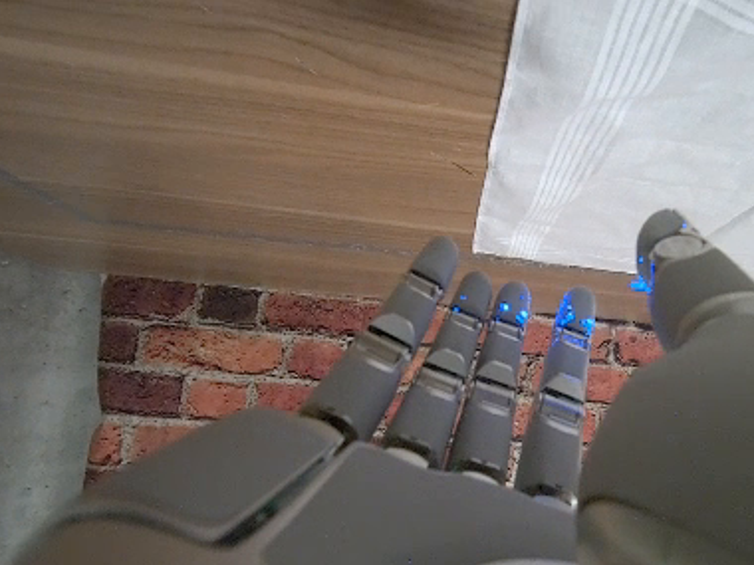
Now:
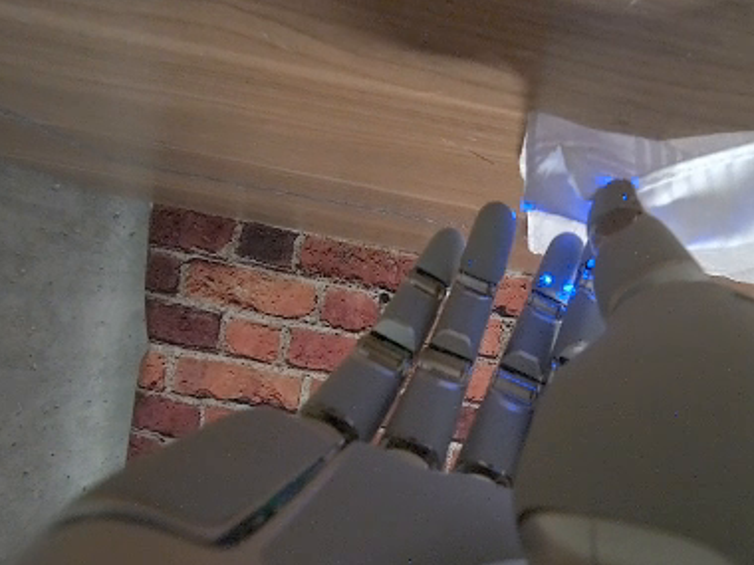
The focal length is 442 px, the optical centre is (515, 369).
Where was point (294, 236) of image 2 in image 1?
[258, 295]
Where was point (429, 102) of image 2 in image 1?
[425, 114]
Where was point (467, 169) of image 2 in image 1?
[447, 184]
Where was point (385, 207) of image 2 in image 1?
[362, 241]
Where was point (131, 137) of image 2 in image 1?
[120, 187]
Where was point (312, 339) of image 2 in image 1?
[280, 392]
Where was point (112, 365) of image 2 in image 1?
[57, 446]
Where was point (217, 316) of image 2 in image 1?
[178, 379]
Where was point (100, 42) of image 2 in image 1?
[134, 80]
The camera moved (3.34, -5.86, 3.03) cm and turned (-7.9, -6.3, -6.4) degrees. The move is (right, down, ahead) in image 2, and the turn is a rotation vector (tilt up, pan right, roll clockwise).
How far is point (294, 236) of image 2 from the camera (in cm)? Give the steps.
Match in image 1: (258, 295)
Lens distortion: small, but non-square pixels can throw off triangulation
Depth: about 69.4 cm
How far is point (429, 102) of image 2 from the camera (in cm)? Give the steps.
Match in image 1: (425, 114)
Lens distortion: small, but non-square pixels can throw off triangulation
Depth: about 21.0 cm
